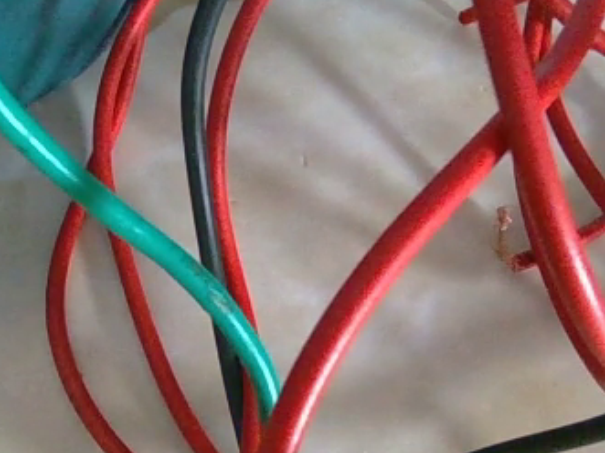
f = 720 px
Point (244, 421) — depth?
about 11.1 cm
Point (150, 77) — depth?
about 14.2 cm
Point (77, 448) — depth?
about 11.2 cm
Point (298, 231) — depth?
about 13.4 cm
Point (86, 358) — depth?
about 11.8 cm
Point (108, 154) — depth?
about 13.0 cm
